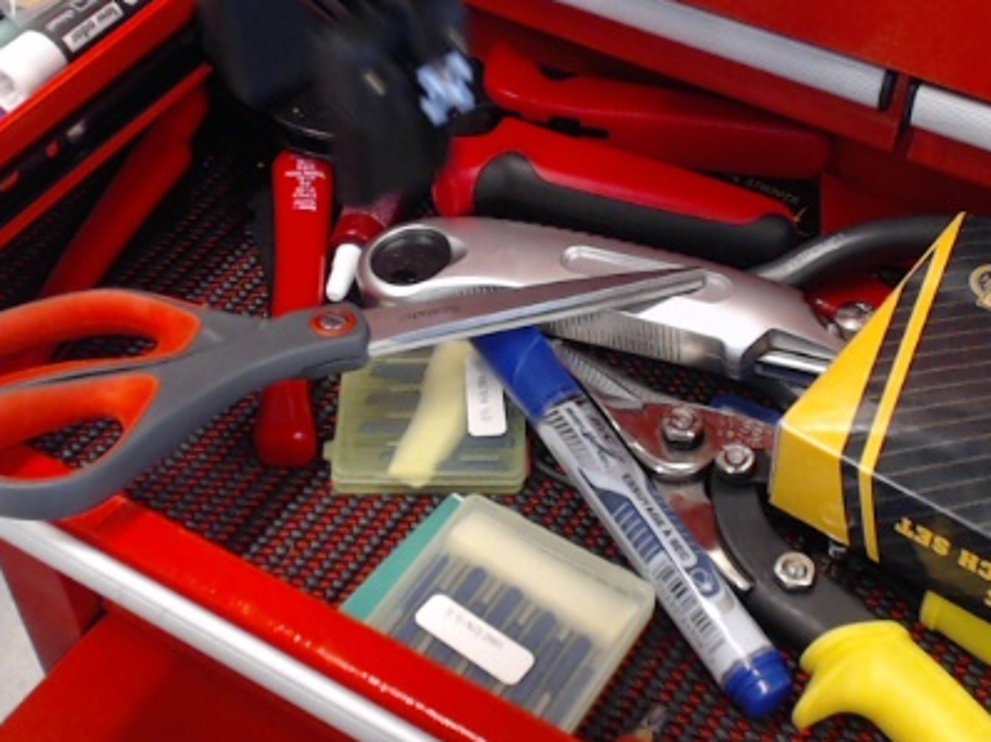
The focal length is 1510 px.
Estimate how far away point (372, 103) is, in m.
0.30
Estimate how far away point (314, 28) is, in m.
0.37
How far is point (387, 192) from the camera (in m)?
0.34
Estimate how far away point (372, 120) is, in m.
0.30
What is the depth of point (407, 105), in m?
0.31
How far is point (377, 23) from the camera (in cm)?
29.6
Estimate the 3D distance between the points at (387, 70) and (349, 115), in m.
0.01
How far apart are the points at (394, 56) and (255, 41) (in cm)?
7.6
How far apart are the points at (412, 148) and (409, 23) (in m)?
0.04
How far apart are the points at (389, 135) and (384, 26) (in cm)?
3.5
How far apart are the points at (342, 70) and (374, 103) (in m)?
0.009
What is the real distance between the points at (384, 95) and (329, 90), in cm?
1.4
